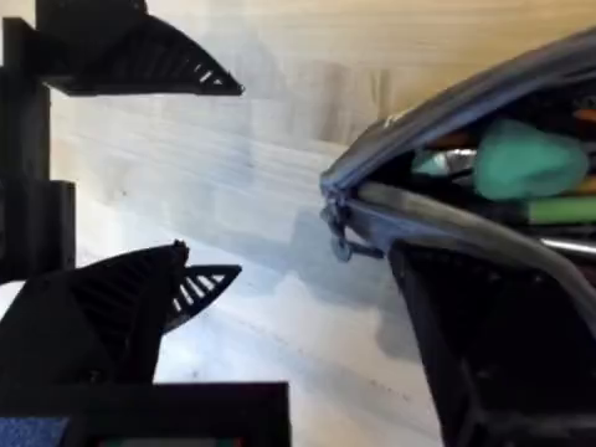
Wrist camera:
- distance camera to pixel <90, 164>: 40.9 centimetres
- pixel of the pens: <595, 204>
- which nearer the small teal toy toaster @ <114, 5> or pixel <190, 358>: Not in this picture
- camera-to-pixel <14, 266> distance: 21.1 centimetres
